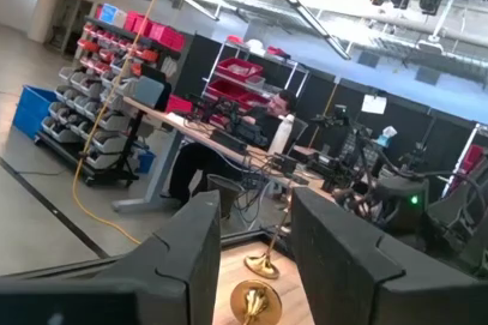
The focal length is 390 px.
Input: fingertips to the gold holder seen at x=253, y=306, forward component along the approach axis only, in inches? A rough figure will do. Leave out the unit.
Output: 11
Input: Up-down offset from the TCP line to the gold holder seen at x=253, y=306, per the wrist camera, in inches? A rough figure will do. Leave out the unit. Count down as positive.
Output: 12
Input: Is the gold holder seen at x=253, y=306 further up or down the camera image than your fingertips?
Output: down
